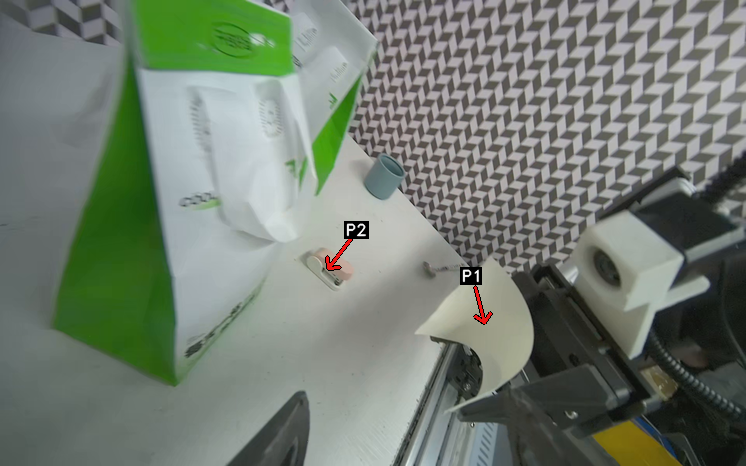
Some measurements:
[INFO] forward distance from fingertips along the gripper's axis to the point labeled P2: 10.9 inches
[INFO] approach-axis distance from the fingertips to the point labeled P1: 2.5 inches
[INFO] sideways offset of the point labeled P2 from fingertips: Left 4.0 inches
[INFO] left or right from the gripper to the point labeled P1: Right
